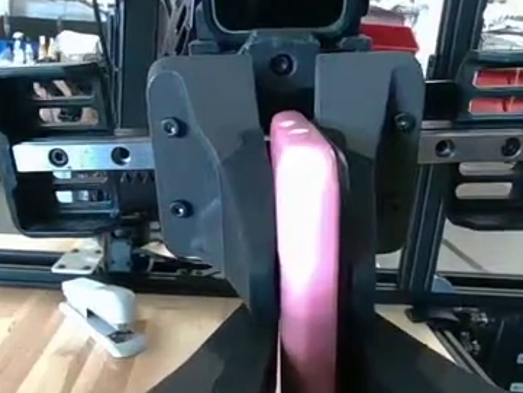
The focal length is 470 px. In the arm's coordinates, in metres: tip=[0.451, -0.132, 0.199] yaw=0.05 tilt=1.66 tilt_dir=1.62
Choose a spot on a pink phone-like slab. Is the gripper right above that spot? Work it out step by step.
Pink phone-like slab: pixel (304, 168)
Where the gripper would land: below the image
Gap right in the image ≈ -0.005 m
Gap up in the image ≈ -0.024 m (as if seen from straight overhead; perspective puts the point's pixel above the landing spot)
Image right, in the arm's axes = (cos(yaw), sin(yaw)) = (cos(0.05), sin(0.05)) = (0.999, 0.050)
Image up, in the arm's axes = (-sin(yaw), cos(yaw)) = (-0.050, 0.999)
Move = gap right × image right + gap up × image up = -0.005 × (0.999, 0.050) + (-0.024) × (-0.050, 0.999) = (-0.004, -0.024) m
Goal = tip + move = (0.451, -0.132) + (-0.004, -0.024) = (0.447, -0.156) m
Distance to move = √((-0.004)² + (-0.024)²) = 0.024 m
Lined up (within 0.02 m)? 0.024 ≥ 0.02, so no
